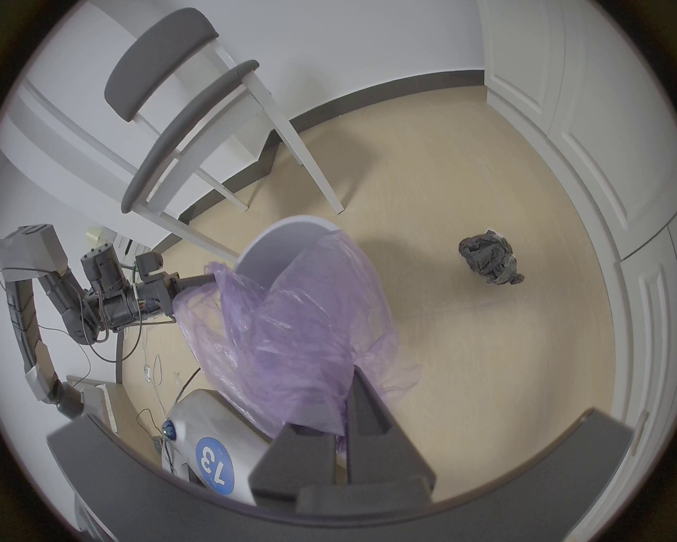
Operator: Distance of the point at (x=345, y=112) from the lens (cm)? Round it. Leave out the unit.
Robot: 76
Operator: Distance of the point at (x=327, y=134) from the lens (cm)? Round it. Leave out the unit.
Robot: 74
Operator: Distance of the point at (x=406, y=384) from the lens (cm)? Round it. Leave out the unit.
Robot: 32
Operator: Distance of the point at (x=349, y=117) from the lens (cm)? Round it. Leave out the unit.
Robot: 74
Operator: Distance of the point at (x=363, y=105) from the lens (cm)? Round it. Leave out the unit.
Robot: 73
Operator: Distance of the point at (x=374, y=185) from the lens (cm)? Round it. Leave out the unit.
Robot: 53
